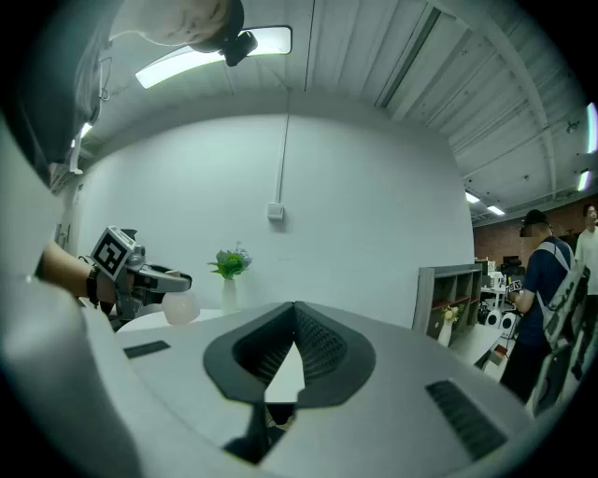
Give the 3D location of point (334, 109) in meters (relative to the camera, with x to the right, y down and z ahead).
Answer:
(0.299, -1.107, 0.968)

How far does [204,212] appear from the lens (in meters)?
0.80

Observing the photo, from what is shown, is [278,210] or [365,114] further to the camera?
[365,114]

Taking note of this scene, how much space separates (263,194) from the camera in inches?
32.74

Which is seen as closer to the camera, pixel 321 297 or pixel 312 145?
pixel 321 297

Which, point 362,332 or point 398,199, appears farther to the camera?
point 398,199

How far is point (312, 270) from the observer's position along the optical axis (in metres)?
0.79

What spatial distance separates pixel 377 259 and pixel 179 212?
1349 mm

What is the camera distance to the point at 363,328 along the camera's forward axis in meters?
0.07

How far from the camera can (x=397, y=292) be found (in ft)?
2.60

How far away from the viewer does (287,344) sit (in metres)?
0.09

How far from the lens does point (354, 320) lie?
0.249 feet

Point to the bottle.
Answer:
[181, 305]

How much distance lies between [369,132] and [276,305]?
1392 millimetres

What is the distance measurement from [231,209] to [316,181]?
21.99 inches

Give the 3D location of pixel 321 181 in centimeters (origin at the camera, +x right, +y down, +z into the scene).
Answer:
(14.1, -35.1, 86.1)

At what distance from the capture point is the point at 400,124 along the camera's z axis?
100.1 cm

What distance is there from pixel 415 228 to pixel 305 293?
898 millimetres
